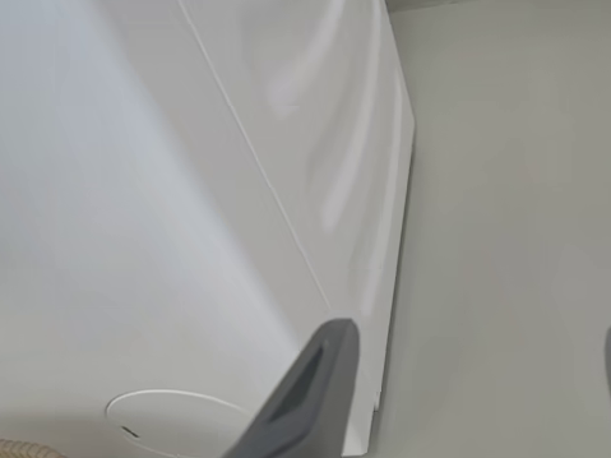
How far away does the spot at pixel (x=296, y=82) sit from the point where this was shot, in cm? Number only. 37.5
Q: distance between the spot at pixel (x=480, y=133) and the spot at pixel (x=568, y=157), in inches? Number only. 4.2
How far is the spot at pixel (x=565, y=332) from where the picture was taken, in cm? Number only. 45.0
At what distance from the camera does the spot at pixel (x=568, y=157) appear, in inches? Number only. 23.1
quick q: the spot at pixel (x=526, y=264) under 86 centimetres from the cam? Yes
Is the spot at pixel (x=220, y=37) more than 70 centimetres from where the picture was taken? No
